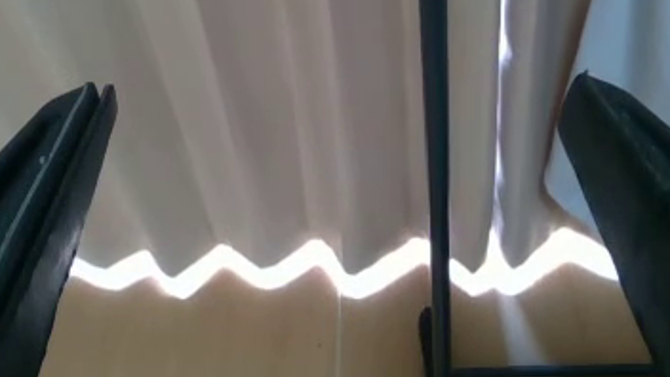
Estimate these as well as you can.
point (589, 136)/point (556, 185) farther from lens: Point (556, 185).
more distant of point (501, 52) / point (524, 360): Point (524, 360).
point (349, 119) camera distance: 981 mm.
